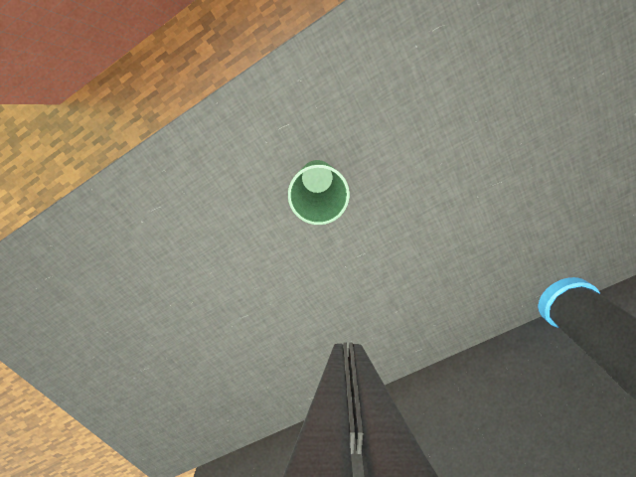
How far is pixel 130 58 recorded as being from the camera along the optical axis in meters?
1.005

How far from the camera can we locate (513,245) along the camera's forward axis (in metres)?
0.505

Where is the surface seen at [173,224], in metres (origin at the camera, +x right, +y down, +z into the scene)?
(-0.217, -0.022, 0.481)

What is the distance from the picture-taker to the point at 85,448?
1.688m

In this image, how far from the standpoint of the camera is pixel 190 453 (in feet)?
2.224

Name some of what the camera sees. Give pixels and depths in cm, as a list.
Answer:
- cup (318, 193): 45.9 cm

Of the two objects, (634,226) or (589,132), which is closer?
(589,132)

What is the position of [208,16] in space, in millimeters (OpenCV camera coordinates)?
(-332, -672, 966)

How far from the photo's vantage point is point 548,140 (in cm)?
44.4

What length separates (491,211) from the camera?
482 millimetres

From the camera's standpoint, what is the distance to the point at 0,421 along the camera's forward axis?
1601 millimetres

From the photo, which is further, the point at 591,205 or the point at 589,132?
the point at 591,205

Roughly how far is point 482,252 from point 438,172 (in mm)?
156

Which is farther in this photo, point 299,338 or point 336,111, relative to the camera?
point 299,338

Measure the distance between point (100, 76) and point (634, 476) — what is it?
4.952 ft

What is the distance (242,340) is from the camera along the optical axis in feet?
1.857

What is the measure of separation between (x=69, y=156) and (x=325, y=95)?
44.37 inches

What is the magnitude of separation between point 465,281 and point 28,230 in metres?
0.686
